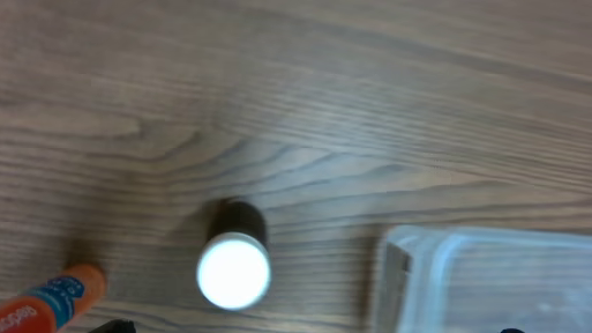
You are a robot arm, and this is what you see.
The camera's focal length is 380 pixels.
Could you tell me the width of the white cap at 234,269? About 1.2 in.
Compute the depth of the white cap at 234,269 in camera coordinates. About 6.0 in.
